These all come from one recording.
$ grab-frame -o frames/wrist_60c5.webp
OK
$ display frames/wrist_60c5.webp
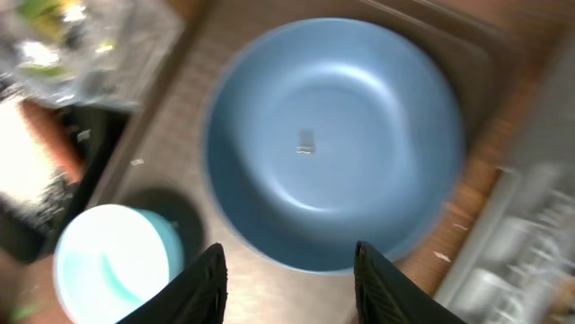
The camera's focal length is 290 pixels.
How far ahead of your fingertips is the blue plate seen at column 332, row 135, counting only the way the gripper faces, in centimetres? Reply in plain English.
About 18.6 cm.
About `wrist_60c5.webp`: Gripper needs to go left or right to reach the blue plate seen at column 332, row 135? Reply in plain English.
Hmm, right.
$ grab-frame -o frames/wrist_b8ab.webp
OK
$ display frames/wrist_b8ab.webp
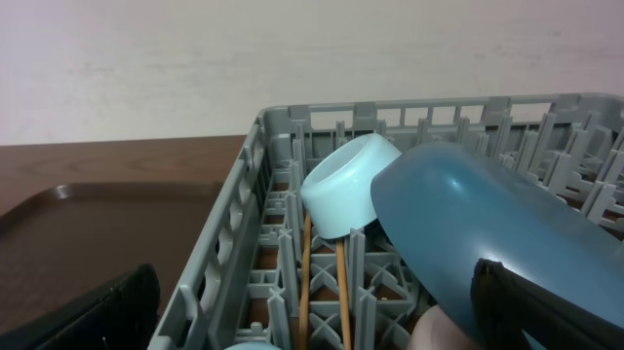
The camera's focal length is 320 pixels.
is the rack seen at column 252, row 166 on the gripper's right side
no
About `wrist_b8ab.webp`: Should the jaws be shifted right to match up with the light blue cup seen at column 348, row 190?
yes
